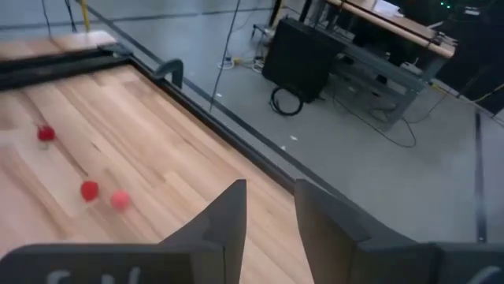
1. How much do the fingers need to go left or right to get in line with the red fruit located at (x=90, y=185)? Answer in a sentence.
The horizontal offset in the image from the tool tip to the red fruit located at (x=90, y=185) is 9.4 inches left.
2. Project the fingertip-to-red fruit located at (x=90, y=185) vector onto the approach axis: how long is it? Answer in a sentence.
The forward distance from the fingertips along the approach axis to the red fruit located at (x=90, y=185) is 8.7 inches.
